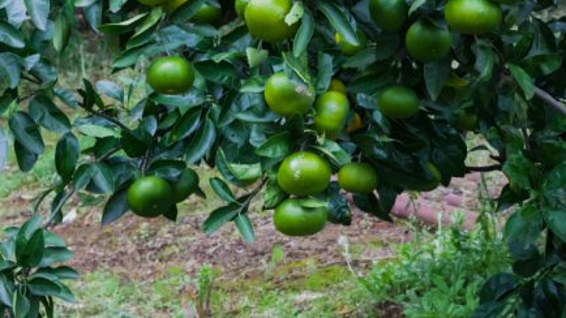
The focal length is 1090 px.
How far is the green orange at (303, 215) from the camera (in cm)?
149.8
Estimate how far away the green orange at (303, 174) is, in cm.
147.2
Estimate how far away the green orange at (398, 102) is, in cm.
164.7
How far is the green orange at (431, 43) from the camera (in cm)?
157.1
